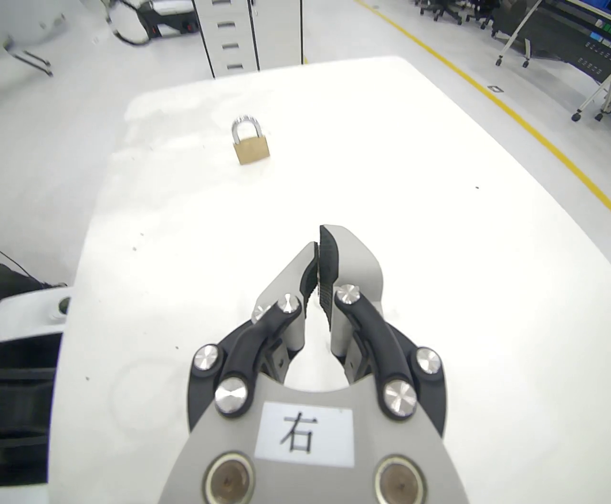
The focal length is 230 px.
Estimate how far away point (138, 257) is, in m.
0.265
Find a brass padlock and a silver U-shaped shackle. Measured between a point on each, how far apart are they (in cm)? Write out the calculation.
Brass padlock: pixel (253, 149), depth ≈ 33.3 cm
Silver U-shaped shackle: pixel (234, 130), depth ≈ 34.1 cm
Difference across the image ≈ 4.6 cm
Depth difference = 34.1 − 33.3 = 0.8 cm
Straight-line distance = √(difference across the image² + depth difference²) = √(4.6² + 0.8²) = 4.7 cm
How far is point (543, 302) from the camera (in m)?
0.199
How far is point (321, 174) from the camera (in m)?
0.313
